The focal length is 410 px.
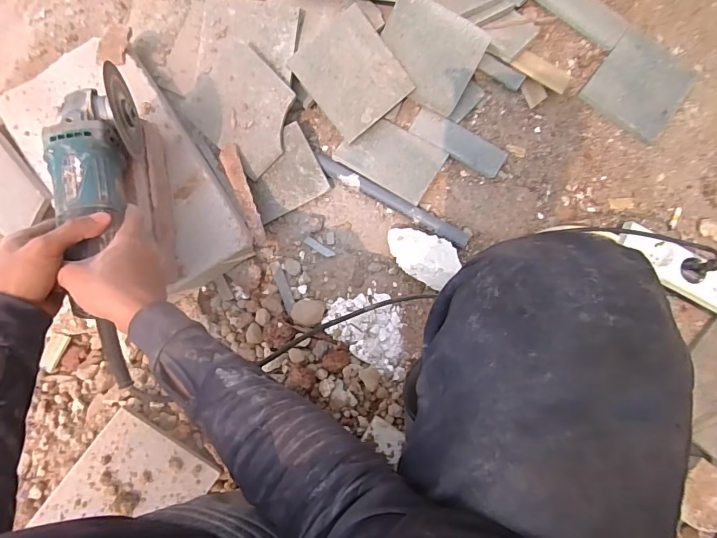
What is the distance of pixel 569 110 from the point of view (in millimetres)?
672

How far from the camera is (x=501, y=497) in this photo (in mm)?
206

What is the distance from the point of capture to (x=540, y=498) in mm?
195

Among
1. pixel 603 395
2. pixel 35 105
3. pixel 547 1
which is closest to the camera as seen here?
pixel 603 395

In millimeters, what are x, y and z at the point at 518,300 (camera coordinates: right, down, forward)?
(72, 14, 185)

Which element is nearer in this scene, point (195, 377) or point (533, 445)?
point (533, 445)

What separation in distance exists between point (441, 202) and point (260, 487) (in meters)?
0.48

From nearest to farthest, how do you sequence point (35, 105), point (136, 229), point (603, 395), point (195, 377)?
1. point (603, 395)
2. point (195, 377)
3. point (136, 229)
4. point (35, 105)

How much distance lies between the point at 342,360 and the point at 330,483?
0.30m

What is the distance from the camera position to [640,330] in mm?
175

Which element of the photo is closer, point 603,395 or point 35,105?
point 603,395

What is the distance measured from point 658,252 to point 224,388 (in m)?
0.63

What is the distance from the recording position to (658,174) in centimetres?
65.5

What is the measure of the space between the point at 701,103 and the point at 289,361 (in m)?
0.78

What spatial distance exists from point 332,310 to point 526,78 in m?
0.48

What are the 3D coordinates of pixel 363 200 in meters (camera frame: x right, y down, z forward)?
(0.007, -0.108, 0.654)

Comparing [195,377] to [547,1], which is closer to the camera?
[195,377]

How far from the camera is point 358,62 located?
2.022 ft

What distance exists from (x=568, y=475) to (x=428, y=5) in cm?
62.9

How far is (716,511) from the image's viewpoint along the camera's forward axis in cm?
56.2

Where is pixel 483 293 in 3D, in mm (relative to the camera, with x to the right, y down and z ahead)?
(60, 12, 198)

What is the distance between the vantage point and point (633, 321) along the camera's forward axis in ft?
0.58

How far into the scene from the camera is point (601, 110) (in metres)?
0.66
